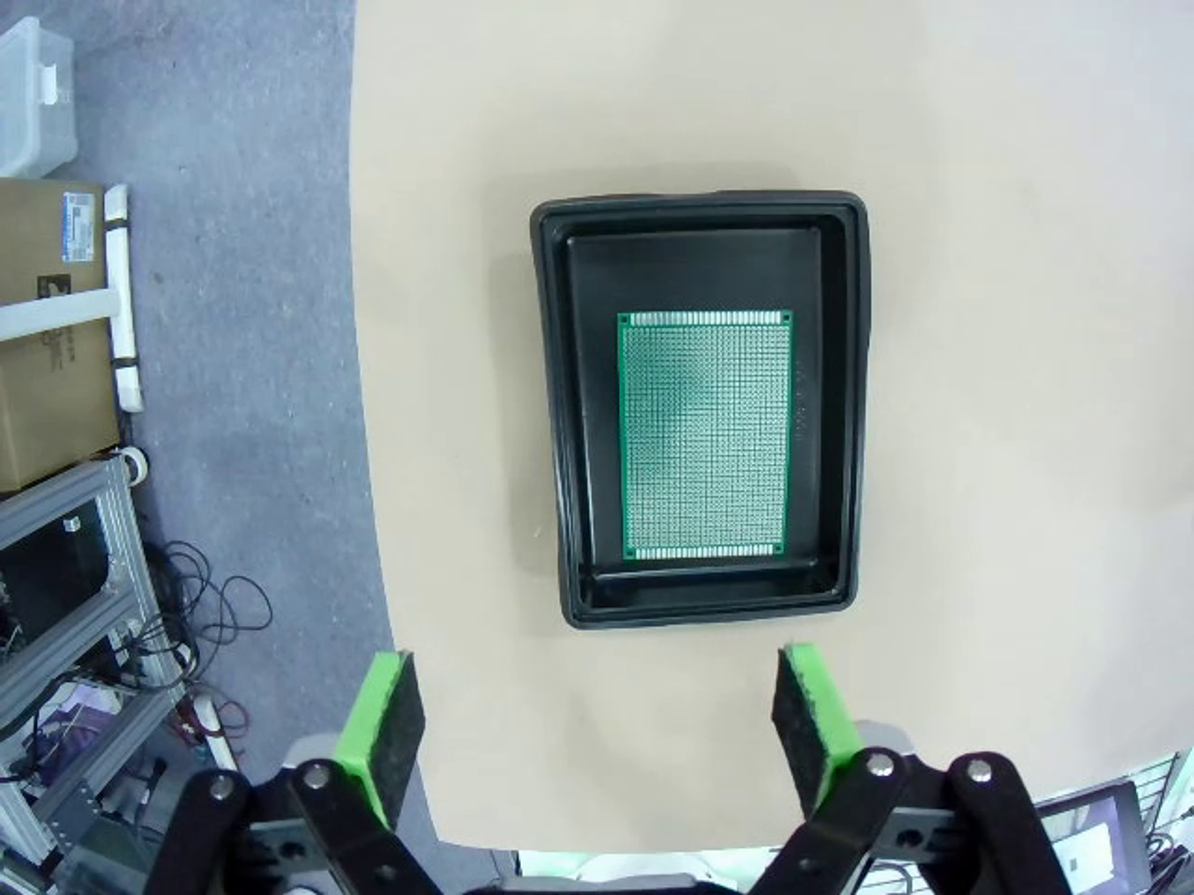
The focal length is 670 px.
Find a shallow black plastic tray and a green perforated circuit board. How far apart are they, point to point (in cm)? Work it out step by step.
Shallow black plastic tray: pixel (616, 256), depth ≈ 28.7 cm
Green perforated circuit board: pixel (702, 373), depth ≈ 30.1 cm
Difference in the image plane ≈ 6.4 cm
Depth difference = 30.1 - 28.7 = 1.4 cm
Distance = √(difference in the image plane² + depth difference²) = √(6.4² + 1.4²) = 6.6 cm
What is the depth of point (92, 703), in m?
1.270
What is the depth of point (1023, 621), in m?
0.339
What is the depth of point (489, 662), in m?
0.352
